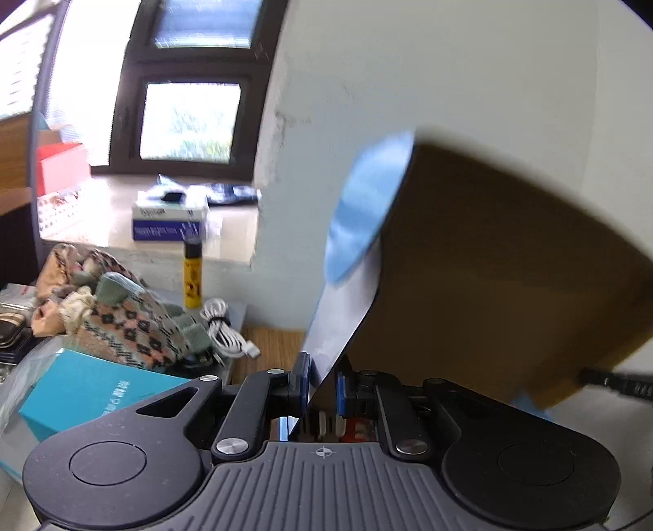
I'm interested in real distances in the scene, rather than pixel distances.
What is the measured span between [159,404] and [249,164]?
128.2 cm

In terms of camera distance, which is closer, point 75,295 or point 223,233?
point 75,295

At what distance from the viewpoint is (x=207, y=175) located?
1.203 metres

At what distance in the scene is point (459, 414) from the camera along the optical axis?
7.2 centimetres

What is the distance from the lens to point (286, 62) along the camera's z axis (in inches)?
13.10

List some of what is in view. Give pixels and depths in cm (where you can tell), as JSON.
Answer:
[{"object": "yellow can", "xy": [192, 273], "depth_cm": 38.5}, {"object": "tissue box", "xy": [169, 220], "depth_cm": 46.5}, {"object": "coiled white cable", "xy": [224, 326]}, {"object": "teal box", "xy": [94, 392], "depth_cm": 18.0}, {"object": "cardboard box lid", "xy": [489, 261]}]

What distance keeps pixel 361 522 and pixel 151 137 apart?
1528 mm

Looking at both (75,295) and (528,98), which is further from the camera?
(528,98)

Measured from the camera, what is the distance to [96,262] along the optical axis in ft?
1.032

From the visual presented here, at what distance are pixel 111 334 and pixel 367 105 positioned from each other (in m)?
0.415

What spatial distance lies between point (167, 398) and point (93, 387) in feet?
0.592

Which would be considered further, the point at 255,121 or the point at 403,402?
the point at 255,121

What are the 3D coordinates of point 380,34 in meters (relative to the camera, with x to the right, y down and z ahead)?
(0.079, -0.350, 0.316)

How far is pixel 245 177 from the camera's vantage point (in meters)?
1.220

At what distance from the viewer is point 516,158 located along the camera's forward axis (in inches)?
15.94

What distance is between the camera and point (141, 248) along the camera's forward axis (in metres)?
0.443

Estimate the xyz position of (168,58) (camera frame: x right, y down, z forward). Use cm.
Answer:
(-68.8, -100.2, 94.6)

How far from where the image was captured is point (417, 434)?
65mm
